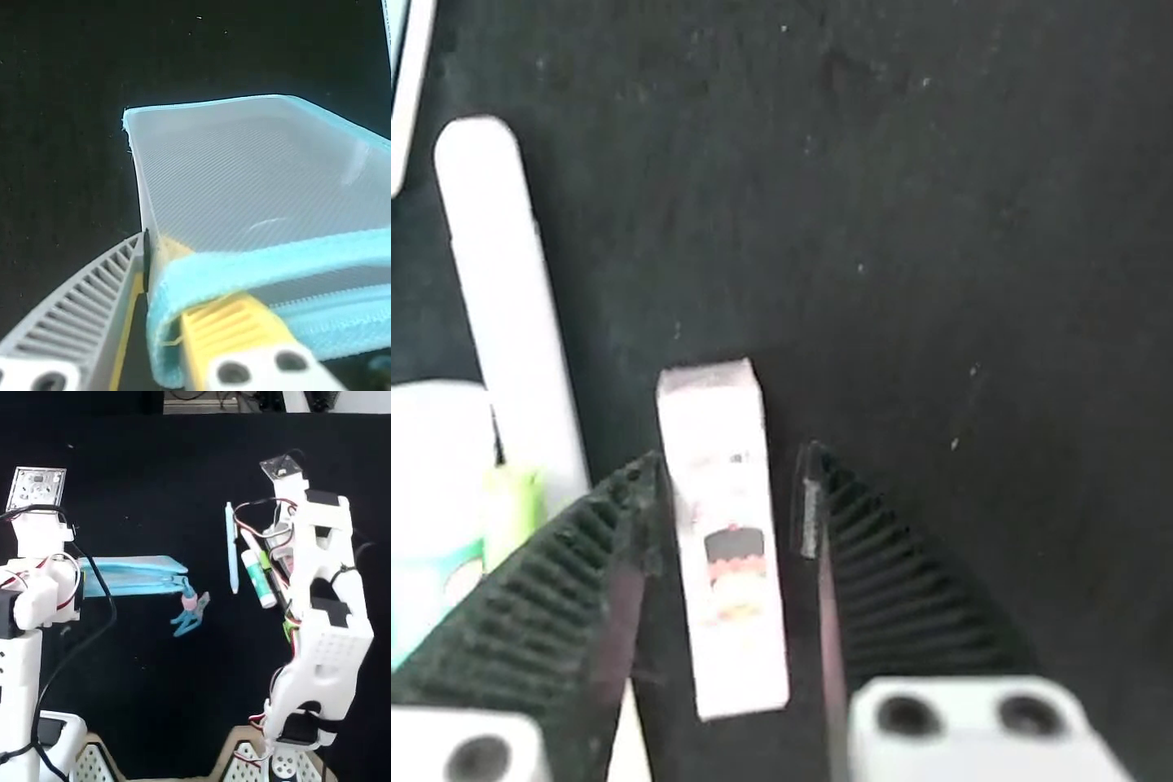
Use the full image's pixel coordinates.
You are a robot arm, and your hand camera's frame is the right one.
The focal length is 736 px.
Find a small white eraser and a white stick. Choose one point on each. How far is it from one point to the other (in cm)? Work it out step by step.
Small white eraser: at (719, 556), depth ≈ 12.3 cm
White stick: at (517, 310), depth ≈ 12.0 cm
Gap across the image ≈ 5.2 cm
Depth gap = 12.3 − 12.0 = 0.3 cm
Straight-line distance = √(gap across the image² + depth gap²) = √(5.2² + 0.3²) = 5.2 cm
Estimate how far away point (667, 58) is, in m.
0.12
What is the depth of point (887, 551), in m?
0.10
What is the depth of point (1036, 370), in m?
0.13
